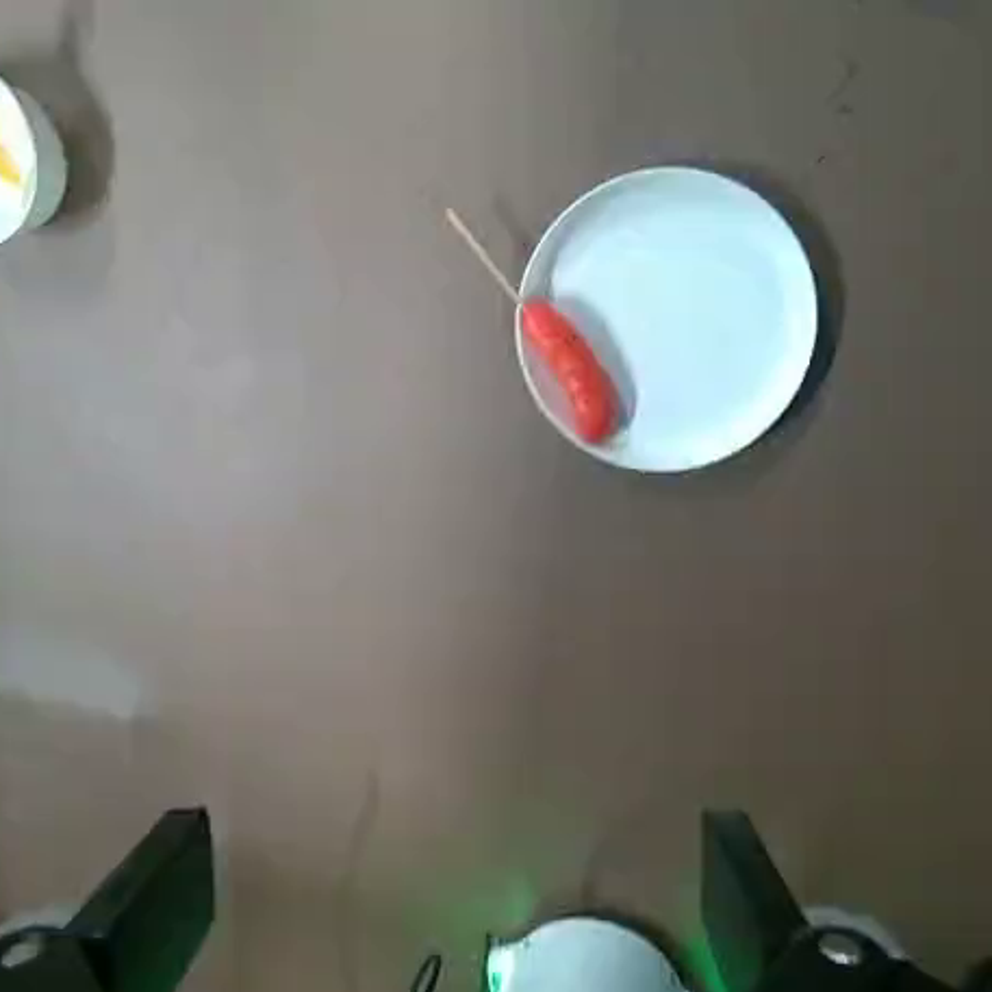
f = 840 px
<question>how much left or right till im lined up with the plate at (671, 265)</question>
<answer>Right: 0.109 m</answer>
<question>Project the fingertip-to-plate at (671, 265) vector onto the approach axis: how long is it?</question>
<answer>Approx. 0.393 m</answer>
<question>Does the hand have to go higher or lower in its camera image to point at the plate at (671, 265)?</question>
<answer>Up</answer>
